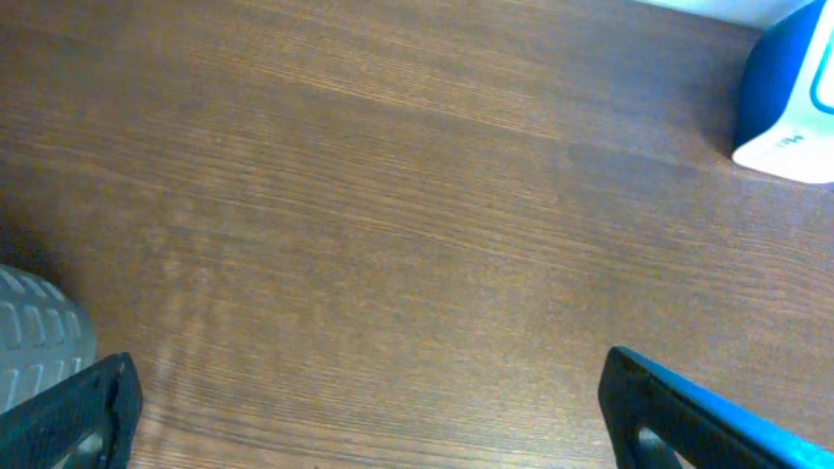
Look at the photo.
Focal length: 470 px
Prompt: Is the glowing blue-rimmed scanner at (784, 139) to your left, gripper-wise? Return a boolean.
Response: false

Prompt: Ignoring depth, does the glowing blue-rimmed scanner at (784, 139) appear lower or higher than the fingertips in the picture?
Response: higher

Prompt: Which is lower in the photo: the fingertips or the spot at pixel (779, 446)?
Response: the spot at pixel (779, 446)

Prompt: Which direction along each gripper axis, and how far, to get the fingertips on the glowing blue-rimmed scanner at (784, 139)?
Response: right 31.2 cm, down 3.4 cm, forward 27.1 cm

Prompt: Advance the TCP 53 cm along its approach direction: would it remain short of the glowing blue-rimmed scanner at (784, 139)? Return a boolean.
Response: false

